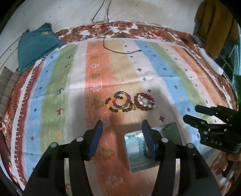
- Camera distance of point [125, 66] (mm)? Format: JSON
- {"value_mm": 393}
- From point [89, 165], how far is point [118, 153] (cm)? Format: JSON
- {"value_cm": 8.5}
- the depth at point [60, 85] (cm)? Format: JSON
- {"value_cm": 30.3}
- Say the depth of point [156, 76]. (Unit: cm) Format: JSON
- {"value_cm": 37.6}
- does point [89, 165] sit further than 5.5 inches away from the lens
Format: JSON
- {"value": true}
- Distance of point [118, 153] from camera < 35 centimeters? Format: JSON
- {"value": true}
